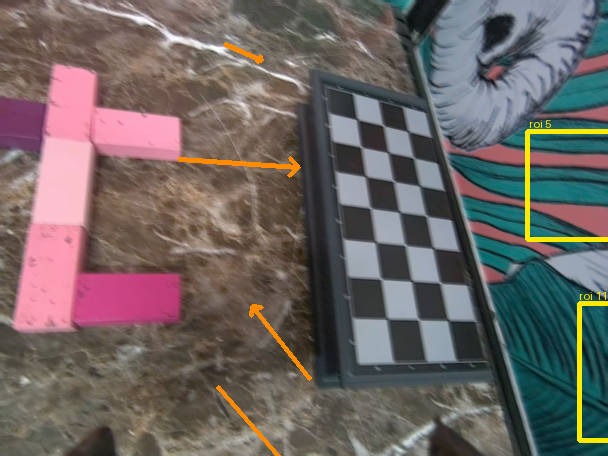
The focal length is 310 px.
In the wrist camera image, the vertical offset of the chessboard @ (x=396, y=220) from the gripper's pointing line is 0.5 cm up.
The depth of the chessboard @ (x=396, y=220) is 25.2 cm.
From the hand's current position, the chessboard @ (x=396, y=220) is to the right.
